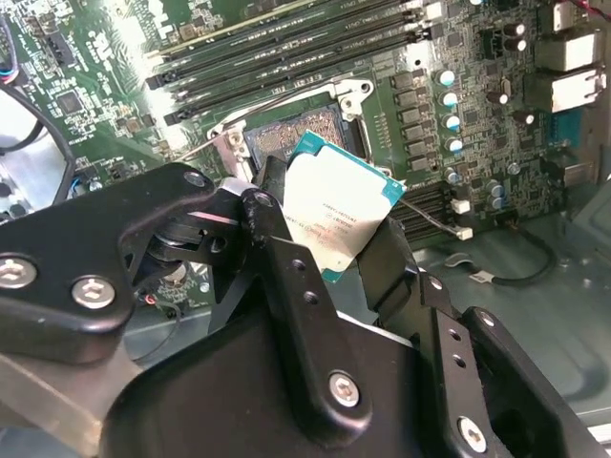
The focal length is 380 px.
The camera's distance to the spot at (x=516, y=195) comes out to 256 millimetres.
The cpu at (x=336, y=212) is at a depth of 146 millimetres.
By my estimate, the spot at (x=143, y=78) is 217 millimetres from the camera.
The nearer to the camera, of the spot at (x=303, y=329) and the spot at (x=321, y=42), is the spot at (x=303, y=329).
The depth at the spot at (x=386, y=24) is 205 millimetres.
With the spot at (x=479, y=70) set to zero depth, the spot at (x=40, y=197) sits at 44 millimetres.
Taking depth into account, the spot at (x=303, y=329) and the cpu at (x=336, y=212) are 81 millimetres apart.
